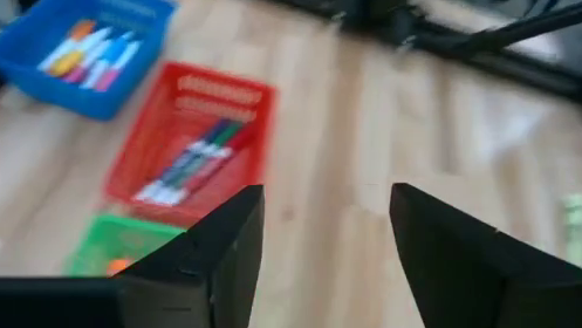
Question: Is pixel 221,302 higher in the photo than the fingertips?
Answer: no

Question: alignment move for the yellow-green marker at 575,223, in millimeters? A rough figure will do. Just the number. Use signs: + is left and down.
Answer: (-304, +180)

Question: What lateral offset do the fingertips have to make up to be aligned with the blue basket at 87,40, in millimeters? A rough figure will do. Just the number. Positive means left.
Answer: +236

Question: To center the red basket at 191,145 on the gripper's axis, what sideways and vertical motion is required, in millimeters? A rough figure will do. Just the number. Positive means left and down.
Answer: (+111, +76)

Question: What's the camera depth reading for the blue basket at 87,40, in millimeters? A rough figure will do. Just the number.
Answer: 405

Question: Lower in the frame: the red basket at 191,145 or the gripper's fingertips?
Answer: the gripper's fingertips

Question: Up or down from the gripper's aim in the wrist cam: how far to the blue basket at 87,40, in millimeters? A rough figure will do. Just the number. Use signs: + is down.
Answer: -15

